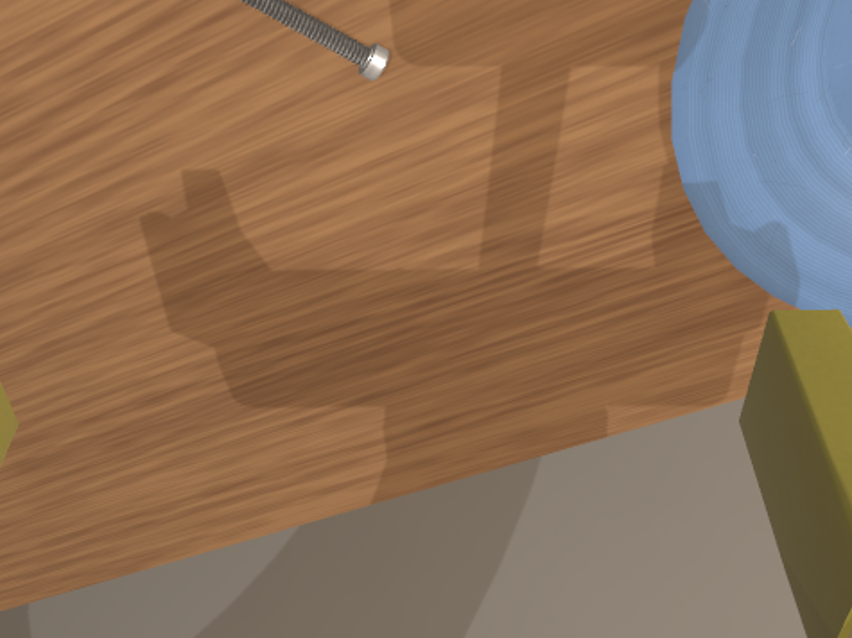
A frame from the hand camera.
**My fingers vs the bolt located at 316,31: how far apart, left to right (meters)?**
0.017 m to the left

**Is the robot's tool lined up with point 167,13, allowing 0.03 m of error? Return a boolean.**
false

**Is point 641,242 sitting left or right of the fingertips?**
right

